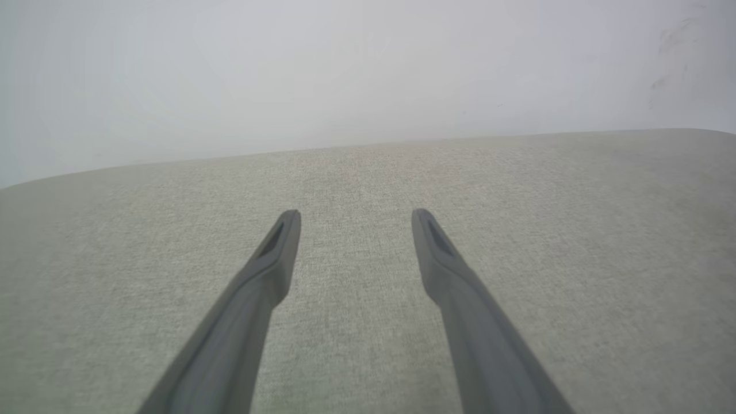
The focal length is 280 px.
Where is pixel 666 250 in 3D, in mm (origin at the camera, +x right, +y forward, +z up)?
(203, 181, -37)

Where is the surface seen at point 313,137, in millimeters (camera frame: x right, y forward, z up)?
(-101, 525, 111)

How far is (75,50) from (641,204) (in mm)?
733

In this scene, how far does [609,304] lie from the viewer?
150 millimetres

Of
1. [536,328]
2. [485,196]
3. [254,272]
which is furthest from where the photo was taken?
[485,196]

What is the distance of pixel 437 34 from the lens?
1.490ft

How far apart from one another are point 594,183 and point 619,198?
0.99 inches

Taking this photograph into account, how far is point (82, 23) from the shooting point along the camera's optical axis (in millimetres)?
381

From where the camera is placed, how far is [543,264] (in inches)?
6.83

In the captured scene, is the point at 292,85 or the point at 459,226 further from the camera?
the point at 292,85

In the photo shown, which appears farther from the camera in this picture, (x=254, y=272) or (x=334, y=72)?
(x=334, y=72)

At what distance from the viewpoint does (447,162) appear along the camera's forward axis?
0.974ft

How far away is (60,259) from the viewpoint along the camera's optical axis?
185mm

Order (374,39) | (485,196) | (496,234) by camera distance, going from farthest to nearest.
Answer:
(374,39) > (485,196) > (496,234)

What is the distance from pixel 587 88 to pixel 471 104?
0.248 meters

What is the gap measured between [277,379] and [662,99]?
87.7cm

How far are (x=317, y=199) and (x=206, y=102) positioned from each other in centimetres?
36.3

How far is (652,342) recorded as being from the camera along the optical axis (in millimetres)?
132

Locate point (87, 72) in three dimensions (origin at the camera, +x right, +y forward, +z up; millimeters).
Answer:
(-444, 419, 197)

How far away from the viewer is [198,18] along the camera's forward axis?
1.312ft

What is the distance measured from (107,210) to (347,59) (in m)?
0.378

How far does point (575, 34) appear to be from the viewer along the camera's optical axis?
48.4 centimetres

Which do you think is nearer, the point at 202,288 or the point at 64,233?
the point at 202,288
